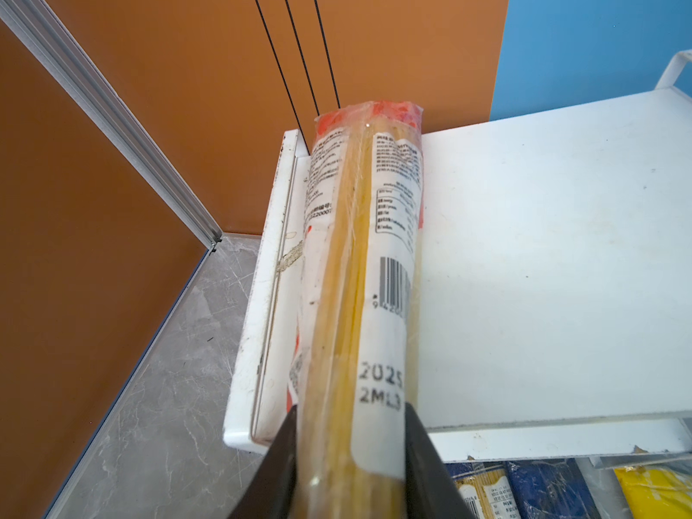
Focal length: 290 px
Which sits further from the lens, the red pack @ (364, 225) or the shelf @ (581, 269)?
Answer: The shelf is farther.
Which sits further from the lens, the surface at (551, 64) or the surface at (272, 376)?
Answer: The surface at (551, 64) is farther.
Which sits further from the lens, the surface at (659, 318) or the surface at (30, 153)?
Answer: The surface at (30, 153) is farther.
Which sits further from the lens, the surface at (682, 346) or the surface at (43, 298)?
Answer: The surface at (43, 298) is farther.
How far is the surface at (516, 64) from where the picture was taken?
Answer: The camera is 12.4 inches from the surface at (516, 64).
What's the as-the-crow-flies distance from the red pack @ (364, 225) to the shelf @ (581, 269)?
Answer: I'd say 4.6 inches.
Measure the surface at (551, 64) to the surface at (516, 64), straight line.
Answer: I get 1.4 inches.
